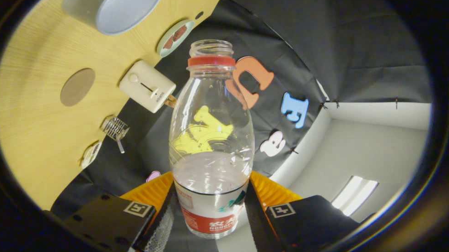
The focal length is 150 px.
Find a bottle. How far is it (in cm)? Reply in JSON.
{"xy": [210, 132], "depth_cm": 9.0}
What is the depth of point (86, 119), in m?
0.352
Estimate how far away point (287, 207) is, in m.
0.063
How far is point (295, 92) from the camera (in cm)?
108.5
